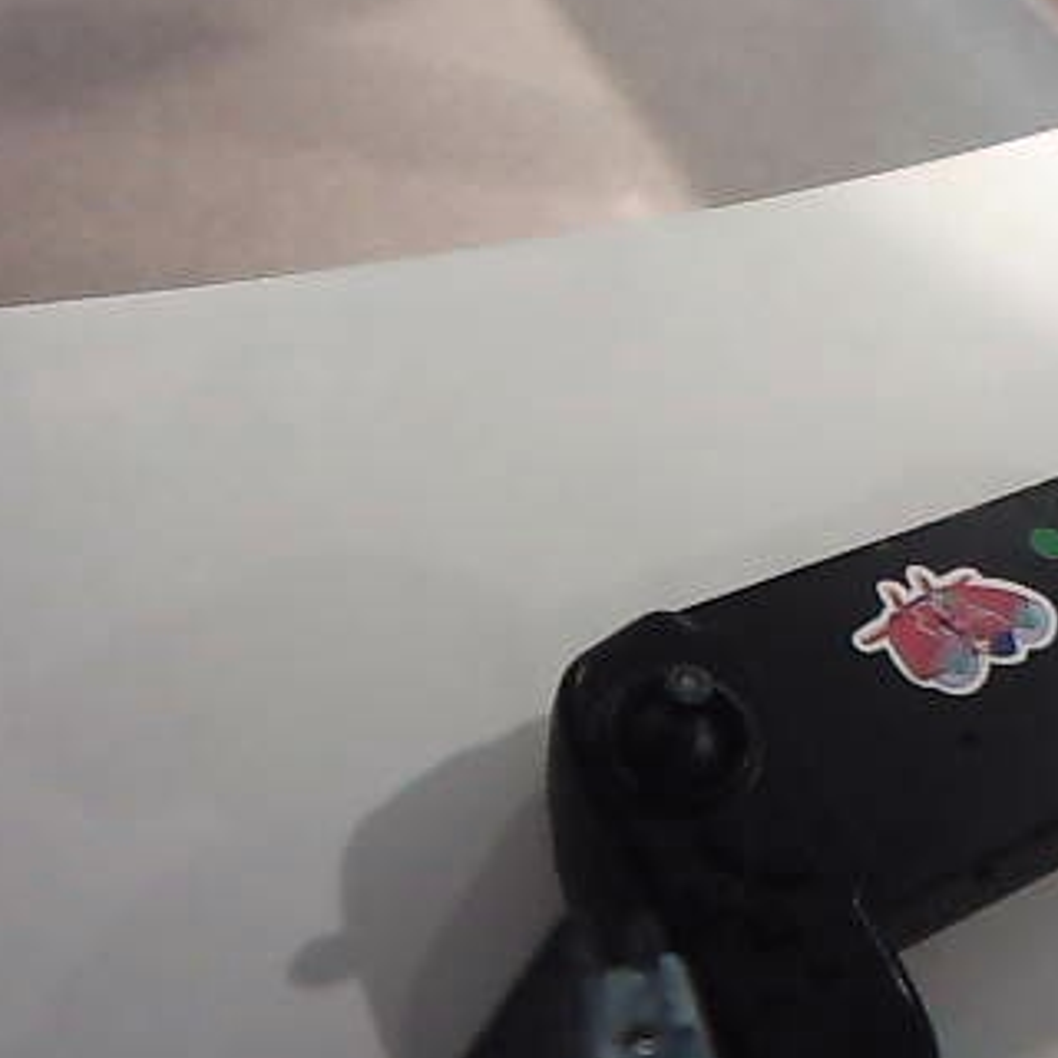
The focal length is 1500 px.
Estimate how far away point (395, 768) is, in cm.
32.8
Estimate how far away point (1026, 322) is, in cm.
48.0
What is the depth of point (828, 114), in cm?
173.0
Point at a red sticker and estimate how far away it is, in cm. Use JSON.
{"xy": [950, 626], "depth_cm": 35.1}
